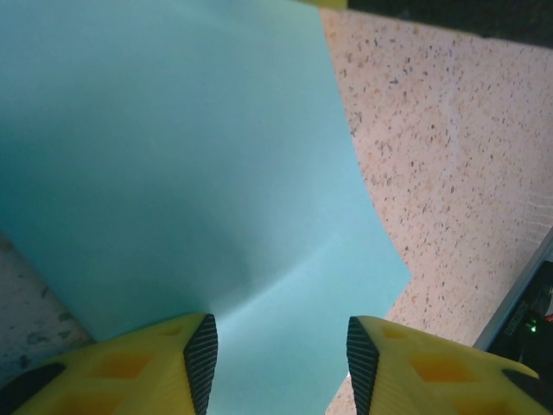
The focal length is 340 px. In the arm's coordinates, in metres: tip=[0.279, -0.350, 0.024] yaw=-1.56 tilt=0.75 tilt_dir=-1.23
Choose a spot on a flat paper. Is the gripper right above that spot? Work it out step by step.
Flat paper: pixel (191, 156)
Going straight down, the gripper lands at: (251, 309)
Offset right in the picture ≈ -0.016 m
Offset up in the picture ≈ 0.048 m
Picture right, in the arm's axes = (cos(yaw), sin(yaw)) = (cos(-1.56), sin(-1.56)) = (0.011, -1.000)
Picture up, in the arm's axes = (-sin(yaw), cos(yaw)) = (1.000, 0.011)
Move = offset right × picture right + offset up × picture up = -0.016 × (0.011, -1.000) + 0.048 × (1.000, 0.011) = (0.048, 0.017) m
Target = tip + move = (0.279, -0.350) + (0.048, 0.017) = (0.327, -0.333) m
Length of the move = √(0.048² + 0.017²) = 0.051 m
Lined up (within 0.02 m)? 0.051 ≥ 0.02, so no
